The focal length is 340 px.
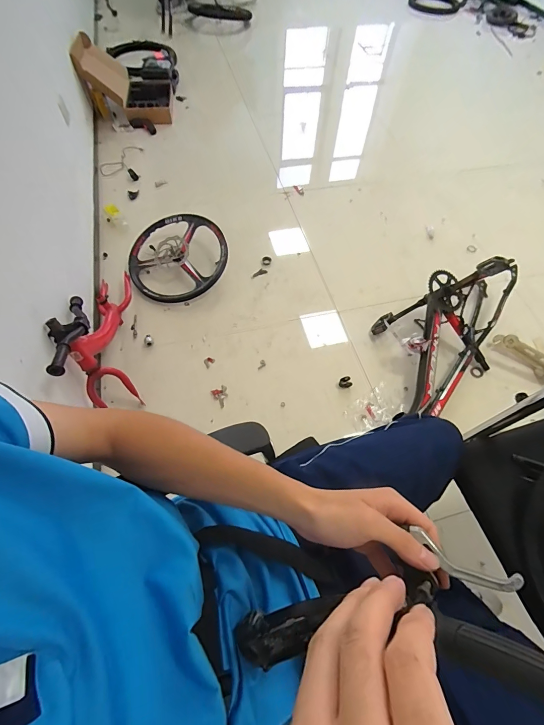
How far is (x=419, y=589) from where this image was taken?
25.7cm

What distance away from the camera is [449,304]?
122.7 centimetres

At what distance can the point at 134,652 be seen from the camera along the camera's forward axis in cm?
24.8

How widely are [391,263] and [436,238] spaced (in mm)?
252

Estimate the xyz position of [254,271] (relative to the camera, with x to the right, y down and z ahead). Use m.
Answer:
(-0.078, -0.396, 1.472)

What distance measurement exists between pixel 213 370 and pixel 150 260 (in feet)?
1.909

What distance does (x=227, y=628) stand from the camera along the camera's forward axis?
33.2cm

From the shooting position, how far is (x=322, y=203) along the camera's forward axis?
182.2cm

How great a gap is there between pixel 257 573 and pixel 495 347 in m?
1.263

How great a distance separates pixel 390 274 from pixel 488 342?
2.693ft

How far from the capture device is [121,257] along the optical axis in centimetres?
143.1

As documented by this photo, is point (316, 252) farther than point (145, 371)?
Yes

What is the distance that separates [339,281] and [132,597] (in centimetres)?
204.3

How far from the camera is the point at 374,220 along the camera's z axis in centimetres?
181.1

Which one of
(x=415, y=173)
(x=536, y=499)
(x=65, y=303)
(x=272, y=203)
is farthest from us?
(x=272, y=203)

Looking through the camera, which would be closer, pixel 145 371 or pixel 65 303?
pixel 65 303

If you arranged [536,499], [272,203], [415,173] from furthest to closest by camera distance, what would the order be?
1. [272,203]
2. [415,173]
3. [536,499]

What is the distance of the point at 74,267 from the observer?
3.380 ft

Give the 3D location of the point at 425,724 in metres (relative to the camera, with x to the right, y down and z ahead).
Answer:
(0.047, 0.111, 0.104)

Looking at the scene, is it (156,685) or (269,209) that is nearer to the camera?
(156,685)

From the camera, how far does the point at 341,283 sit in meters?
2.108

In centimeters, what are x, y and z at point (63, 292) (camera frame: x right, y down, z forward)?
(-62.7, -20.9, 101.5)

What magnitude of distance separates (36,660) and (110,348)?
45.51 inches
